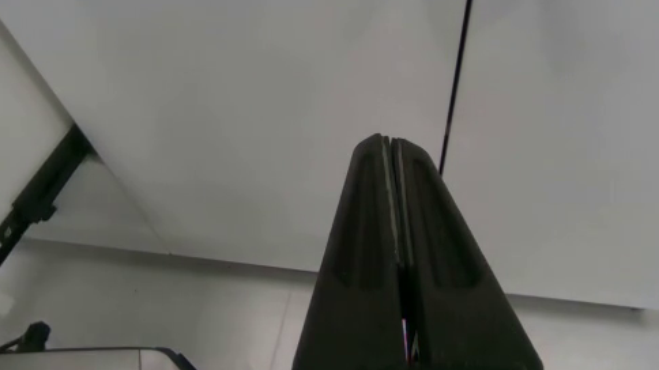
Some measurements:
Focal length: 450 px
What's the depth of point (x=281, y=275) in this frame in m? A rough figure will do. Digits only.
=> 0.76
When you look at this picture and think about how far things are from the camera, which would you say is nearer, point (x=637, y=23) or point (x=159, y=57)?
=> point (x=637, y=23)
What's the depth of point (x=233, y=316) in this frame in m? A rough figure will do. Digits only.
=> 0.72
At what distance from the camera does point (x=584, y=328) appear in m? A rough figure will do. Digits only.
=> 0.65
